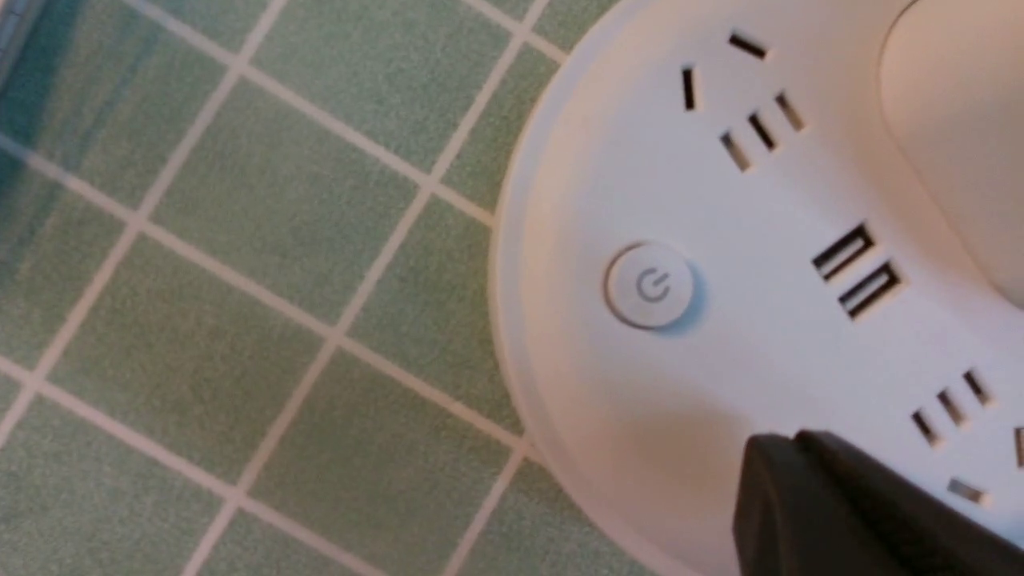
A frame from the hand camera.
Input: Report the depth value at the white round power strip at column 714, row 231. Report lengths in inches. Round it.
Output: 5 in.
